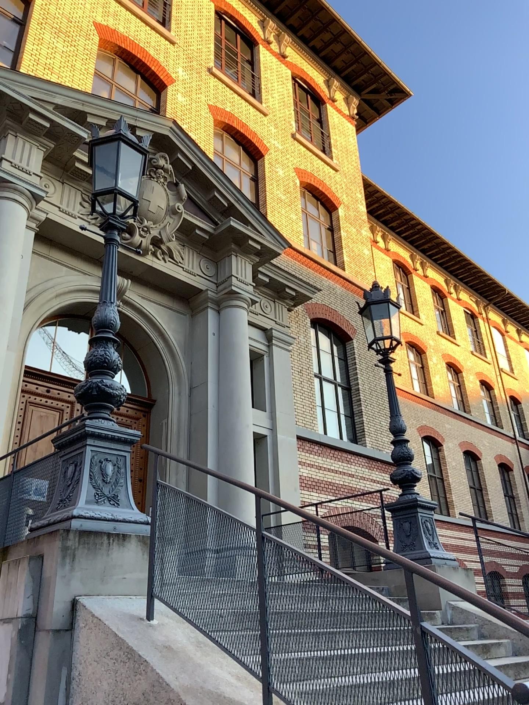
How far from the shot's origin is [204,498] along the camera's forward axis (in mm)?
3338

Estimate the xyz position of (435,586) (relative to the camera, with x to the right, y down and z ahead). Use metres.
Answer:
(0.57, 0.80, 1.93)

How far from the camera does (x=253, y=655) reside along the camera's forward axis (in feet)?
8.92

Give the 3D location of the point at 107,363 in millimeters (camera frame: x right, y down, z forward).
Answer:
(-1226, 144, 4605)

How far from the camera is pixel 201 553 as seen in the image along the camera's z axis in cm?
322

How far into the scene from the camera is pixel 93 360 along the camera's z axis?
4.66 metres

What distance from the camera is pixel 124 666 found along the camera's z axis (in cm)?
294

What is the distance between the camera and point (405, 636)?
2039mm

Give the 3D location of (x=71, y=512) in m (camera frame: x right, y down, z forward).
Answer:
(-1.25, 1.09, 3.81)

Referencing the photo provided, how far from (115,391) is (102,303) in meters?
0.77

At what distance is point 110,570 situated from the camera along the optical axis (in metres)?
3.65

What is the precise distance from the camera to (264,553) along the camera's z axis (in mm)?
2816

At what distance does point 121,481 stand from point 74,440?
0.56 metres

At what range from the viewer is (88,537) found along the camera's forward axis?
3.67 metres

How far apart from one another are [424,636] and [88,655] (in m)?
2.05

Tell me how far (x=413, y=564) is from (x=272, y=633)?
3.19ft
